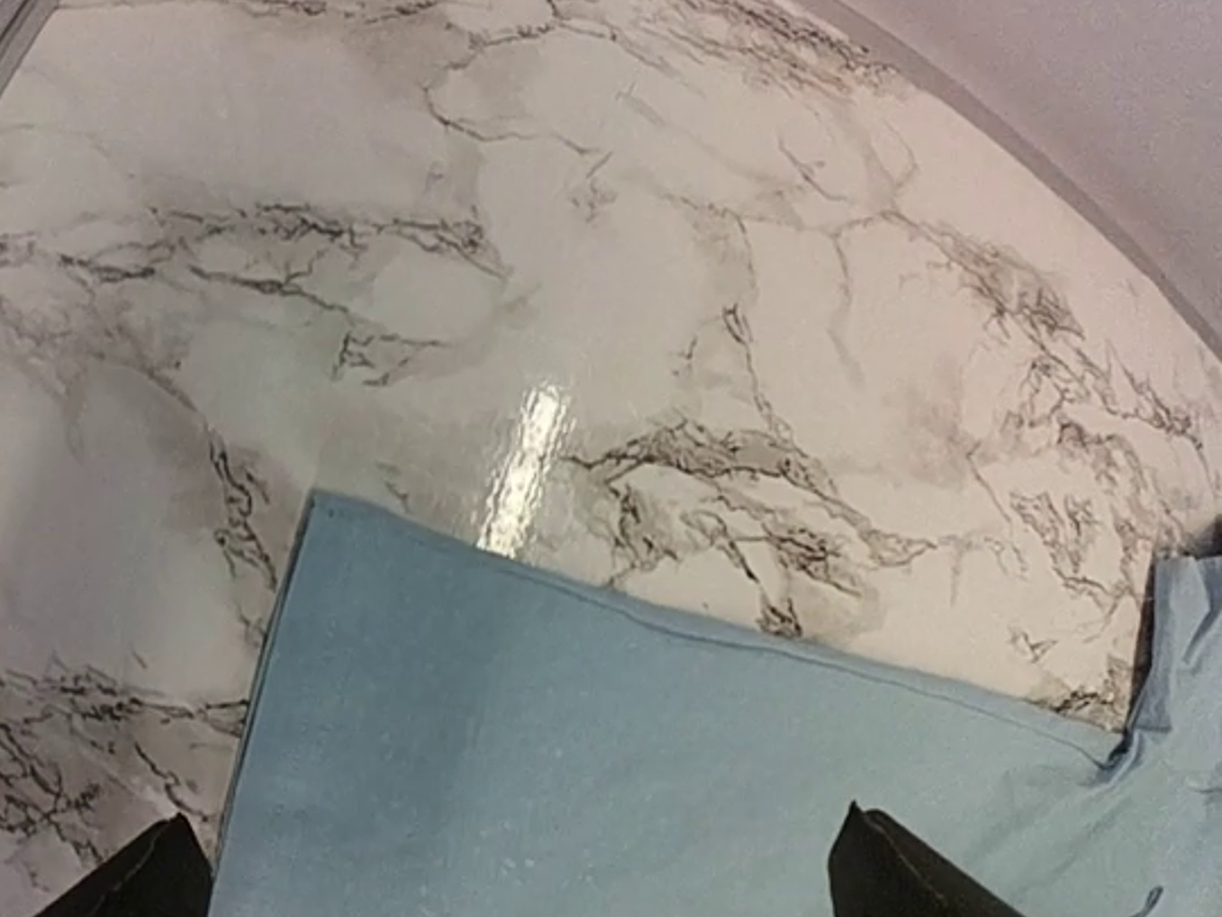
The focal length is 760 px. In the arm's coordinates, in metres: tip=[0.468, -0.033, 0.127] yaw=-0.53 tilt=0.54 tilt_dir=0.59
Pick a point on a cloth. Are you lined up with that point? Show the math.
Cloth: pixel (530, 786)
Where the gripper would land: (413, 686)
Gap right in the image ~ 0.034 m
Gap up in the image ~ -0.034 m
Image right, in the arm's axes = (cos(yaw), sin(yaw)) = (cos(-0.53), sin(-0.53)) = (0.863, -0.506)
Image up, in the arm's axes = (-sin(yaw), cos(yaw)) = (0.506, 0.863)
Move = gap right * image right + gap up * image up = 0.034 * (0.863, -0.506) + (-0.034) * (0.506, 0.863) = (0.012, -0.047) m
Target = tip + move = (0.468, -0.033) + (0.012, -0.047) = (0.480, -0.080) m
Distance to move = sqrt(0.012**2 + (-0.047)**2) = 0.049 m
Lined up (within 0.02 m)? 0.049 >= 0.02, so no
